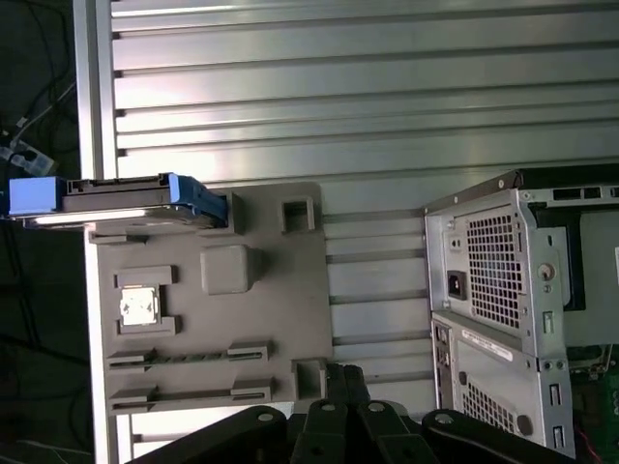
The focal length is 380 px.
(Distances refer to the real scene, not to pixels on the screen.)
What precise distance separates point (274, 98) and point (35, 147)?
3.651 feet

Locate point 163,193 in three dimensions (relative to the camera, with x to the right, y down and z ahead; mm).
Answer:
(-82, -24, 216)

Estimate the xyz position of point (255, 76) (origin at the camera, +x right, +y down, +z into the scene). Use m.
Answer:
(-0.052, -0.156, 0.374)

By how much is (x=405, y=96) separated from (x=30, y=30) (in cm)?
131.7

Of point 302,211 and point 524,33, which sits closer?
point 302,211

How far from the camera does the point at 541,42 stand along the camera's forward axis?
1.249 feet

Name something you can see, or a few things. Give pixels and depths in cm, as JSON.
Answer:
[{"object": "disk", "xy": [117, 198], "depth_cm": 21.6}, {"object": "grey fixture plate", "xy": [281, 291], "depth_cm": 36.3}]

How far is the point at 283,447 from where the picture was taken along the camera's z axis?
0.106m

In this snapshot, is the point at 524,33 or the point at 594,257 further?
the point at 524,33

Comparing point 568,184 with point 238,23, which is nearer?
point 568,184

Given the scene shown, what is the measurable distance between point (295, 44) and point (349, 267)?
225mm

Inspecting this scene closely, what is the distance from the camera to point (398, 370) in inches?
14.45

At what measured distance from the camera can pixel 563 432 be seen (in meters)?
0.198

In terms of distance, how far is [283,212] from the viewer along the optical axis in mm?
332

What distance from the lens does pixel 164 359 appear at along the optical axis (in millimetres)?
346

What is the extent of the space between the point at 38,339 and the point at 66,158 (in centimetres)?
55.1

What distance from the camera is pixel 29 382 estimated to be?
3.757 feet

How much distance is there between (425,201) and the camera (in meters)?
0.373
